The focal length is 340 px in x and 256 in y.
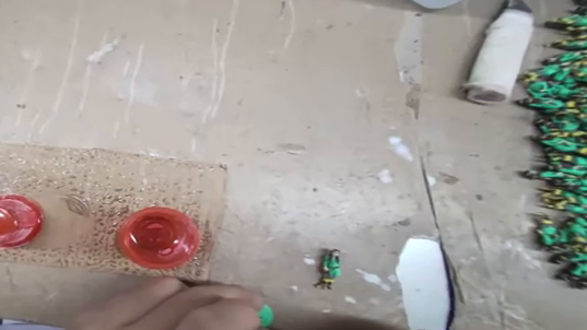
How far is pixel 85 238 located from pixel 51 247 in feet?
0.07

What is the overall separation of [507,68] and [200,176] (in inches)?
8.25

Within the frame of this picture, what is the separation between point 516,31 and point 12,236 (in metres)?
0.35

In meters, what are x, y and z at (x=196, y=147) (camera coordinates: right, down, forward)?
(-0.053, -0.014, 0.207)

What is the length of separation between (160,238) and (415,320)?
154 mm

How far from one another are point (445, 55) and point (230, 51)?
0.462ft

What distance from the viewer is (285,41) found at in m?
0.25

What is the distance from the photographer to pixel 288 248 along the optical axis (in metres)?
0.22

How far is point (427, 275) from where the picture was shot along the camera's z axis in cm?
25.5

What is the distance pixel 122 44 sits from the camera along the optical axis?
199 millimetres

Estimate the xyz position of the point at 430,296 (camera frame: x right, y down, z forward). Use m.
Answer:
(0.069, 0.099, 0.253)

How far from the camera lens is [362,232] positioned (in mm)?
240

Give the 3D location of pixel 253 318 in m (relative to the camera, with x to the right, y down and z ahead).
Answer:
(-0.015, 0.086, 0.153)

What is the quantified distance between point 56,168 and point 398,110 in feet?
0.72

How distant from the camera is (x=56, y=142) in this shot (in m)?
0.17

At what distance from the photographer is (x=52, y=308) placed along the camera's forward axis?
5.92 inches

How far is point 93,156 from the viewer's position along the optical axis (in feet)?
0.57

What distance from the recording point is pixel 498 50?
0.968 feet
